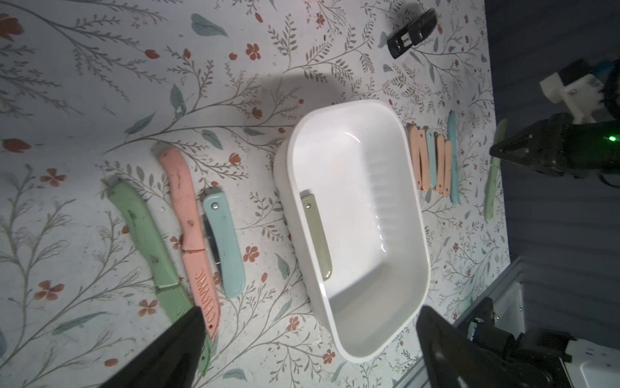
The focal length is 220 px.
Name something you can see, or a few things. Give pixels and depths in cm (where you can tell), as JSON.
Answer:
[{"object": "olive folded knife", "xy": [317, 236]}, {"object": "white storage box", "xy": [362, 201], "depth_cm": 30.4}]

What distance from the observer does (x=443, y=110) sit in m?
0.42

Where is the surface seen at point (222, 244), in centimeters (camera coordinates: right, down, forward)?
(-8.2, 4.5, 20.5)

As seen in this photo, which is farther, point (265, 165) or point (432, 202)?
point (432, 202)

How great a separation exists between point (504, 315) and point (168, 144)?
0.80m

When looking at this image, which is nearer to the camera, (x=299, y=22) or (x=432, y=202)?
(x=299, y=22)

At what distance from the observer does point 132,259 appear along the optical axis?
7.03 inches

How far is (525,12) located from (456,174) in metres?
0.40

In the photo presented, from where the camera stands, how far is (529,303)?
0.62 meters

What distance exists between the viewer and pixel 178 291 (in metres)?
0.19

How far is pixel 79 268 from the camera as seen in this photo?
16.3cm

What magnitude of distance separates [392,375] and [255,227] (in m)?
0.32

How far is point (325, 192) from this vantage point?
27.2 cm

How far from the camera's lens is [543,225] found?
1.798 ft

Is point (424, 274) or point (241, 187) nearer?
point (241, 187)

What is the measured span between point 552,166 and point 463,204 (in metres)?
0.17

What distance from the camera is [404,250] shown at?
0.984ft

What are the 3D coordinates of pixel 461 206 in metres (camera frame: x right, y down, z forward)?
(0.316, 0.025, 0.451)
